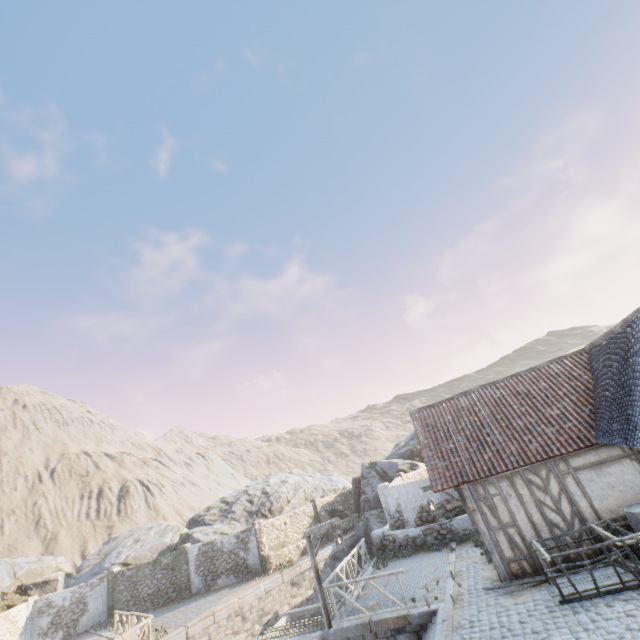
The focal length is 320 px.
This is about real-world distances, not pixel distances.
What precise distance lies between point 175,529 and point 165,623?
41.5 ft

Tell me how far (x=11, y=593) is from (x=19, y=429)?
5648 centimetres

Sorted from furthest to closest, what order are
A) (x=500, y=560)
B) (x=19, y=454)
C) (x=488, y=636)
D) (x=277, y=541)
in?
(x=19, y=454) → (x=277, y=541) → (x=500, y=560) → (x=488, y=636)

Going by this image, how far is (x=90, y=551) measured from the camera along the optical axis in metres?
41.6

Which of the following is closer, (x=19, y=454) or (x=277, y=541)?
(x=277, y=541)

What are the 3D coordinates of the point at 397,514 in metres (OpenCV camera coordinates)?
(4.27, 10.71, 17.62)

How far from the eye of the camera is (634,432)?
26.1 ft

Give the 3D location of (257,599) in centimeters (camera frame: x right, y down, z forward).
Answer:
(-365, 1632, 1869)

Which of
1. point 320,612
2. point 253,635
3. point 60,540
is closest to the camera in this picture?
point 253,635

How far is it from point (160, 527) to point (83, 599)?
24.0 ft

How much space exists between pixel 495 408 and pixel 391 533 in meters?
9.44

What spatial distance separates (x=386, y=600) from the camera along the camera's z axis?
11.8 m

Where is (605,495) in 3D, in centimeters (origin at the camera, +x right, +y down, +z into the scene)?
(871, 536, 977)

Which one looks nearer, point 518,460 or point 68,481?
point 518,460

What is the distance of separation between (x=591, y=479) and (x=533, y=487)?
1.65 meters

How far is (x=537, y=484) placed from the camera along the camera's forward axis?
34.3 feet

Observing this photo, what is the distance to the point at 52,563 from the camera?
29.7 m

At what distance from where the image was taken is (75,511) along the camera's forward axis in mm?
48719

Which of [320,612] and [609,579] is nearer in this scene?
[609,579]

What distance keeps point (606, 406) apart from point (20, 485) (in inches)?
2977

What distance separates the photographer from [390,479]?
26719 mm

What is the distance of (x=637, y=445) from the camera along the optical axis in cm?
763

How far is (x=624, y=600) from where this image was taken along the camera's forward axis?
7.51m
